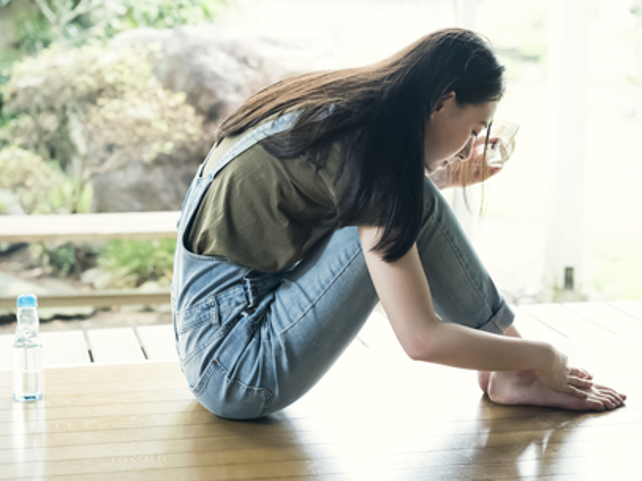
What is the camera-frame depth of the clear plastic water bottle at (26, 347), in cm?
220.3
